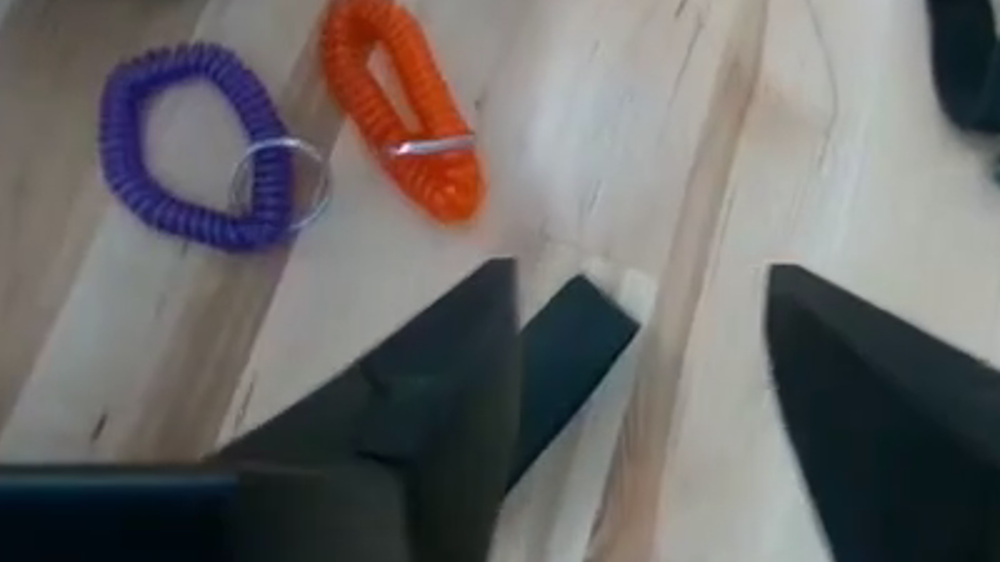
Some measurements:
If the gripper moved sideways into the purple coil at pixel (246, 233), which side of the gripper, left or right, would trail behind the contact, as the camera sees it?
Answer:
Right
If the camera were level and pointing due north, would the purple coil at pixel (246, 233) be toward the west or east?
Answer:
West
